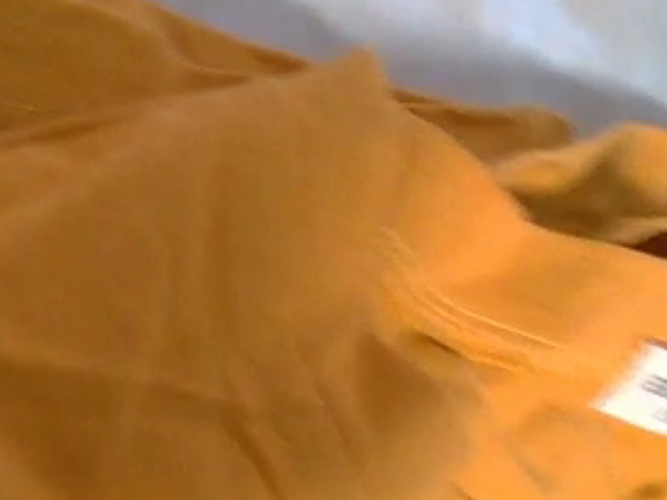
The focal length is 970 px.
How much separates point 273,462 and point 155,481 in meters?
0.018

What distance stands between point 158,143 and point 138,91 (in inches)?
0.99

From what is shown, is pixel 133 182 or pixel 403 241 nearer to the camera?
pixel 133 182

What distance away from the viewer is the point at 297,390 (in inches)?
5.19

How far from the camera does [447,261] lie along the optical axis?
0.155 meters

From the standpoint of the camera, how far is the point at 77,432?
110mm

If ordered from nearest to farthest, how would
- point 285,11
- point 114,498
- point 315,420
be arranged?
point 114,498 → point 315,420 → point 285,11

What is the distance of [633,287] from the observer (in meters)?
0.178

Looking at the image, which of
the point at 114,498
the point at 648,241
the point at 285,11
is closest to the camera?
the point at 114,498

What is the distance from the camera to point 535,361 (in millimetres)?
170

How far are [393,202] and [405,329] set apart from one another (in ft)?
0.066

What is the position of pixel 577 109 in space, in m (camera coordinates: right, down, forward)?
(0.053, -0.031, 0.235)

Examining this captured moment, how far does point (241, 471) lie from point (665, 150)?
0.129 m

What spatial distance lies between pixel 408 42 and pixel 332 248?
7.7 cm

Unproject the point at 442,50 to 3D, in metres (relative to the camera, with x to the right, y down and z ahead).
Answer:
(0.021, -0.040, 0.206)

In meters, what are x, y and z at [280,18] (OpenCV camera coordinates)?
(-0.010, -0.041, 0.178)

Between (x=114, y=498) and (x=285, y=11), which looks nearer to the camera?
(x=114, y=498)

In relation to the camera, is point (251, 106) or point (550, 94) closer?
point (251, 106)

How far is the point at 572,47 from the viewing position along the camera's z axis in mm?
235

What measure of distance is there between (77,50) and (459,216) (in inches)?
2.46

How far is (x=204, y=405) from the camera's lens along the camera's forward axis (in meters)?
0.121

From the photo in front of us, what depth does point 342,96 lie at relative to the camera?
13.7 cm

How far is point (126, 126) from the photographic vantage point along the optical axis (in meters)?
0.129
